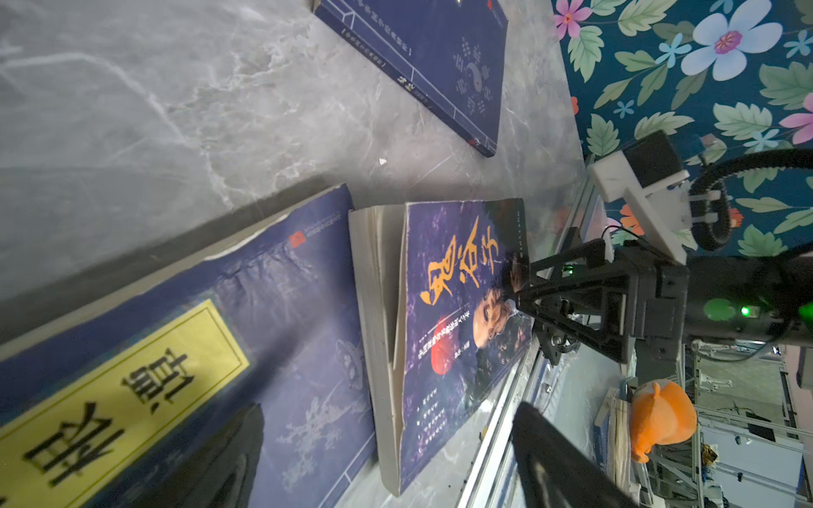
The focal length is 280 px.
**Question:** Please state the horizontal and vertical adjustment that aligns the gripper's axis with the top navy book at [436, 43].
**Answer:** Move 37 millimetres to the right and 125 millimetres up.

**Question:** Align with the yellow label at [74, 441]: left or right?
**Answer:** Left, no doubt.

**Question:** left or right of the gripper, the dark book at [441, 256]?
**Answer:** right

